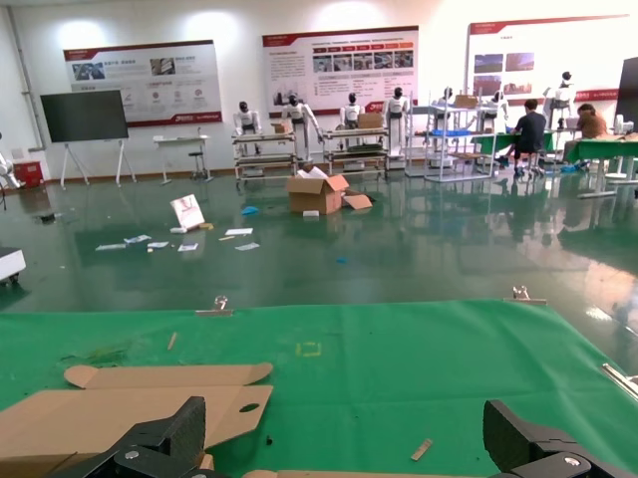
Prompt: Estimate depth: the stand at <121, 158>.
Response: 23.6 ft

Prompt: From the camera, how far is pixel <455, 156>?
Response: 21.7 ft

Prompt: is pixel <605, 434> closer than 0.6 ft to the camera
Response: No

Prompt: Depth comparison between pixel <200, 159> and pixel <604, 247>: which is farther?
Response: Pixel <200, 159>

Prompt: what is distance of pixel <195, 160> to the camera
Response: 24.0 ft

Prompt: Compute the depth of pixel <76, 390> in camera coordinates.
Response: 1.8 ft

